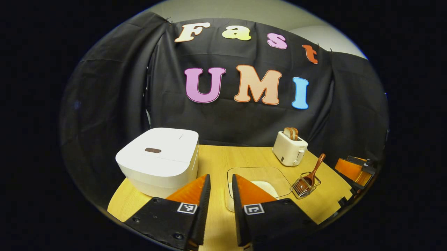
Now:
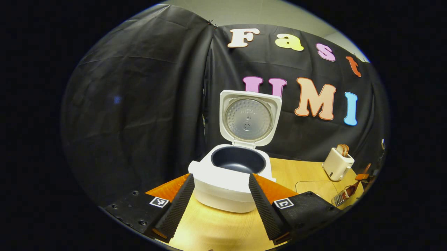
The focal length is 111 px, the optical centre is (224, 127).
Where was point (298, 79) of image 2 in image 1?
[238, 67]
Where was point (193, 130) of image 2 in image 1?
[138, 126]
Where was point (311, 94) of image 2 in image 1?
[252, 80]
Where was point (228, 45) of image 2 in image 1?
[175, 40]
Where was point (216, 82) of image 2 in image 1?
[157, 76]
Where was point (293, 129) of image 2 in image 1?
[236, 116]
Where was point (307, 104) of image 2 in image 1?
[247, 89]
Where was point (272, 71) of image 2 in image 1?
[213, 61]
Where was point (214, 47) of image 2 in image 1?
[161, 44]
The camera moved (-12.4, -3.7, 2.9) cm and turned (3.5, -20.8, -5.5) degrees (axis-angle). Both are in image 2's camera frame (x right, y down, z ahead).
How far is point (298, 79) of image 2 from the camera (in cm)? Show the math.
In image 1: (238, 67)
Lens distortion: too large to triangulate
Estimated depth ≈ 54.7 cm
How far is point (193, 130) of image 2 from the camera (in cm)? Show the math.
In image 1: (138, 126)
Lens distortion: too large to triangulate
Estimated depth ≈ 76.9 cm
